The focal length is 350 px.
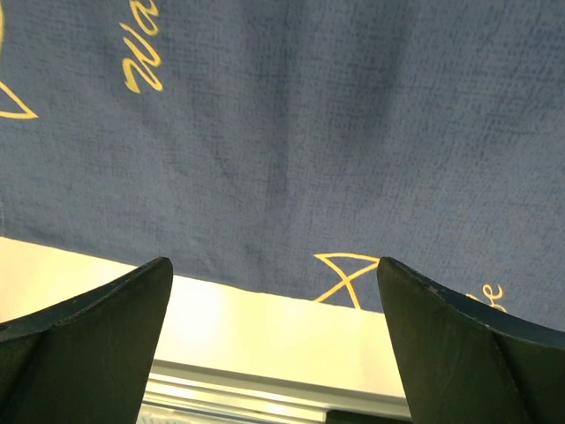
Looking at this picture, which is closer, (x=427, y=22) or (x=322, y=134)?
(x=427, y=22)

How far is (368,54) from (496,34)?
0.056 metres

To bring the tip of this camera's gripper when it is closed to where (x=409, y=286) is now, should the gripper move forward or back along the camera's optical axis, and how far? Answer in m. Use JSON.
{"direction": "back", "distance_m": 0.034}

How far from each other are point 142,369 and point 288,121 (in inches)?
5.51

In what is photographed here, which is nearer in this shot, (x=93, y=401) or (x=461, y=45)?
(x=93, y=401)

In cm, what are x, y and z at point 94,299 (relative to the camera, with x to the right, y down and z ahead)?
(-5.2, 2.3, 9.4)

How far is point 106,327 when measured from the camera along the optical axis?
9.2cm

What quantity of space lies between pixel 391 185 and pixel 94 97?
18.5 centimetres

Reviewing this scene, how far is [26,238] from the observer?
29.1cm

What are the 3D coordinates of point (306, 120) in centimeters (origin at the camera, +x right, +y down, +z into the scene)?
(1.4, -5.2, 19.2)

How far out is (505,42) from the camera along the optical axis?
15.5cm

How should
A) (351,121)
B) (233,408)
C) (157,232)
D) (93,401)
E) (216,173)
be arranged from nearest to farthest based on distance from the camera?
(93,401), (351,121), (216,173), (157,232), (233,408)

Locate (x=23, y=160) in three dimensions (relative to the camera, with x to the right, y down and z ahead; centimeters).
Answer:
(-18.5, -3.9, 24.4)

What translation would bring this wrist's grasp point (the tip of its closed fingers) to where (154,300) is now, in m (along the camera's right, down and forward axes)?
(-0.044, 0.011, -0.022)

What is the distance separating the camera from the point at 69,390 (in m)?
0.077

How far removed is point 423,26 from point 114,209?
0.749ft

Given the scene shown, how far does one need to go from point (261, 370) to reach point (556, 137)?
309 millimetres

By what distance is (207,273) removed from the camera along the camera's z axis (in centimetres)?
27.5

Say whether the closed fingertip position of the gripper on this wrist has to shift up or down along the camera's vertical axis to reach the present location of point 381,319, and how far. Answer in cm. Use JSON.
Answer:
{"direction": "down", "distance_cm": 6.3}

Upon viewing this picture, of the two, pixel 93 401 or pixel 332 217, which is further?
pixel 332 217

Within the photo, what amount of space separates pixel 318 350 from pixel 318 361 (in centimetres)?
1.9

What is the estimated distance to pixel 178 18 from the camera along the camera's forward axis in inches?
6.82

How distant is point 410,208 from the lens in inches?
8.37

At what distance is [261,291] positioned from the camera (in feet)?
0.910

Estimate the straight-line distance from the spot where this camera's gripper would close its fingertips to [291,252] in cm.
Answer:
10.0

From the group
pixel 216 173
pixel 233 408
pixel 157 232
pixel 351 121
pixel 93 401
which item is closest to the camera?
pixel 93 401

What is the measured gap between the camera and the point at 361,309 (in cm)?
26.9
